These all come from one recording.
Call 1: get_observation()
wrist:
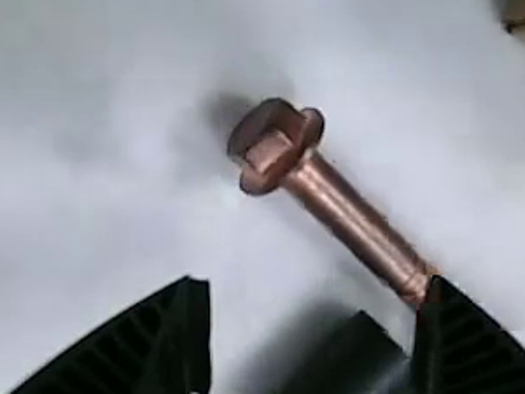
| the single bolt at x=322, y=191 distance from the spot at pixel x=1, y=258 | 6.4 centimeters |
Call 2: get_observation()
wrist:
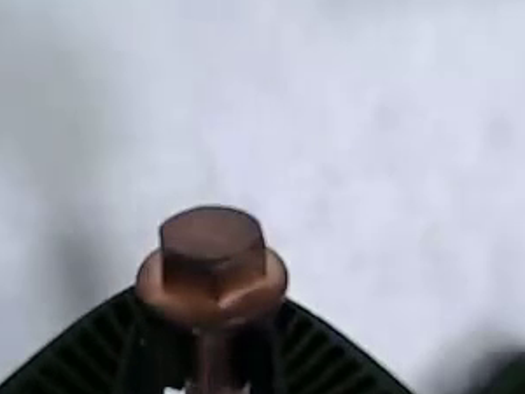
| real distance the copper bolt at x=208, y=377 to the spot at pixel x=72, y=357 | 2.3 centimeters |
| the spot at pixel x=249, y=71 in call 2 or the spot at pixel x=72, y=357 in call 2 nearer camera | The spot at pixel x=72, y=357 in call 2 |
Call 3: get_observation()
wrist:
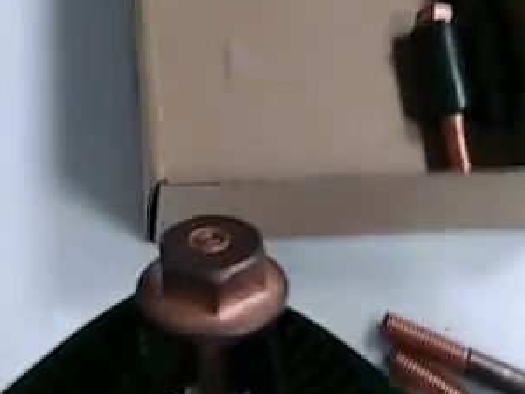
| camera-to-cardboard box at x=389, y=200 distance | 25.3 centimeters |
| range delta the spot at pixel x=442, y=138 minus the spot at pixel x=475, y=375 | 4.0 centimeters |
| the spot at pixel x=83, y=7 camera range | 30.3 centimeters |
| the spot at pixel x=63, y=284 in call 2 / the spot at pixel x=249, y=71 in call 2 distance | 6.0 centimeters |
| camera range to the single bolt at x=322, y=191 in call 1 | 15.6 centimeters |
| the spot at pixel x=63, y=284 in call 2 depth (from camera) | 16.6 centimeters |
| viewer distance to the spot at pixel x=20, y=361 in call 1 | 15.7 centimeters |
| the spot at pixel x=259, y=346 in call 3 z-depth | 12.2 centimeters |
